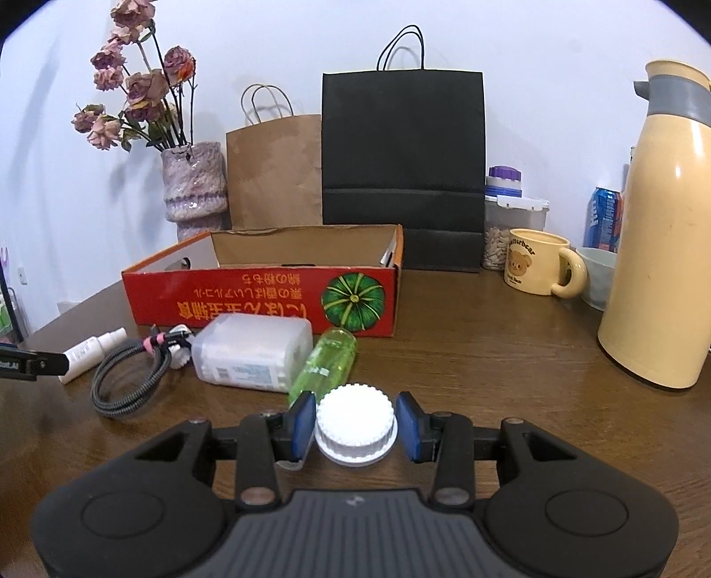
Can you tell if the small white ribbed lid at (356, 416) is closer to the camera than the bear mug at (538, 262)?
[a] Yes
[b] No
a
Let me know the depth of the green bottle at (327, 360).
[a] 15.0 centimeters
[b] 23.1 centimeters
b
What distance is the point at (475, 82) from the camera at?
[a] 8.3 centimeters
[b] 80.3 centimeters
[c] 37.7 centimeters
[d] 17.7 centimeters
c
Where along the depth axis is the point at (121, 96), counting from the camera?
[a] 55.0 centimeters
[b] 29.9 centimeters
a
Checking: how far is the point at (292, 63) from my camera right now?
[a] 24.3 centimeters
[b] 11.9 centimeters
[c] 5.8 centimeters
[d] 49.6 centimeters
d
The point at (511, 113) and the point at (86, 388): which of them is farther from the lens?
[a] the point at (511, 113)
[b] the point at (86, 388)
a
